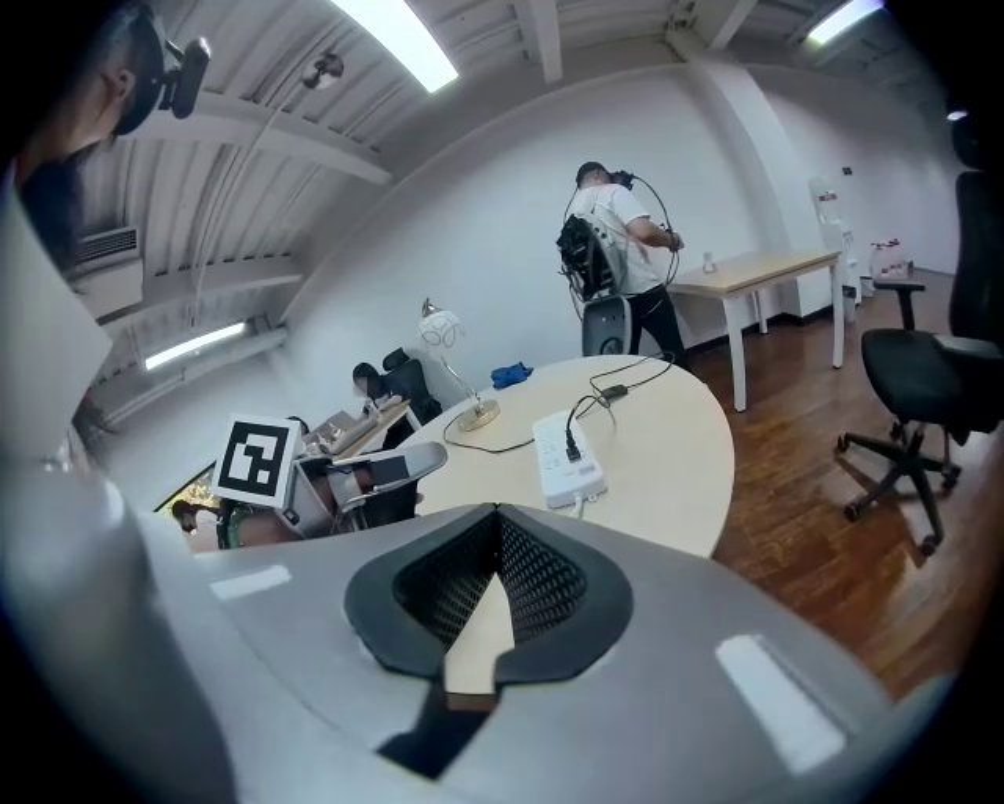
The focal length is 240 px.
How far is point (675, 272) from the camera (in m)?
1.459
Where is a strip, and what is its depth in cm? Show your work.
Position in the image: (562, 457)
Opposite edges: (538, 471), (588, 449)
Apparent span = √((588 - 538)² + (471 - 449)²) = 55 px
Physical span ≈ 8.3 cm
Depth = focal length × physical span / apparent span = 240 × 8.3 / 55 = 36.2 cm
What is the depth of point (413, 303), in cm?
200.8
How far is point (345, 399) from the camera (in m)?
2.600
